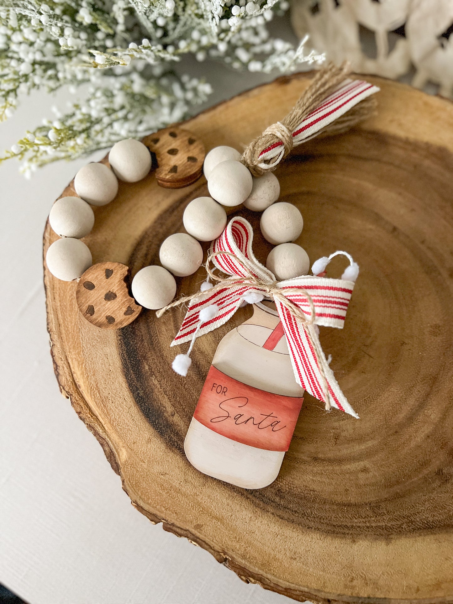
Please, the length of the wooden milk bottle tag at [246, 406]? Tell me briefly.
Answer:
9.6 centimeters.
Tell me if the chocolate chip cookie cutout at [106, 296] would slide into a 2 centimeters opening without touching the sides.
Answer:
Nope.
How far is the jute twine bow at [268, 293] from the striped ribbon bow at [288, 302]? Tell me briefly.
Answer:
That's roughly 1.3 centimeters.
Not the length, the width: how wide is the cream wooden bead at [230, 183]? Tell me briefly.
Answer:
It measures about 2.4 centimeters.
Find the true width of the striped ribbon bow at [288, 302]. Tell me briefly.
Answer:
11.0 centimeters or so.
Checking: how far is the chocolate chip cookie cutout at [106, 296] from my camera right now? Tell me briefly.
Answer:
The depth is 30.2 centimeters.
